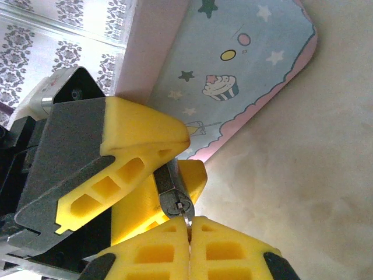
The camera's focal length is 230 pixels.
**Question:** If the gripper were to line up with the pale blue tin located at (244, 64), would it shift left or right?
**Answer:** Right.

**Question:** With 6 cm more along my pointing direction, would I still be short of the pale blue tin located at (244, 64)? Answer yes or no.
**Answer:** No.

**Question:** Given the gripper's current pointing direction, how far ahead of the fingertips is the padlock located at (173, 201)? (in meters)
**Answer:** 0.008 m.

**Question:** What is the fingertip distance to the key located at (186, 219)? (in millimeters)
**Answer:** 10 mm.

